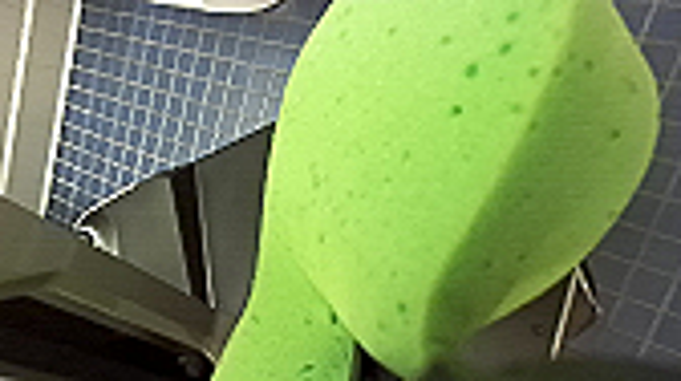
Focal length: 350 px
<question>Say which is more distant from the camera: the surface at 66,208 or the surface at 241,156.
A) the surface at 241,156
B) the surface at 66,208</question>
<answer>B</answer>
<question>Say which is more distant from the camera: the surface at 172,115 or the surface at 654,346.
A) the surface at 172,115
B) the surface at 654,346</question>
<answer>A</answer>
<question>Say which is more distant from the camera: the surface at 249,229 or the surface at 589,318.
A) the surface at 249,229
B) the surface at 589,318</question>
<answer>A</answer>
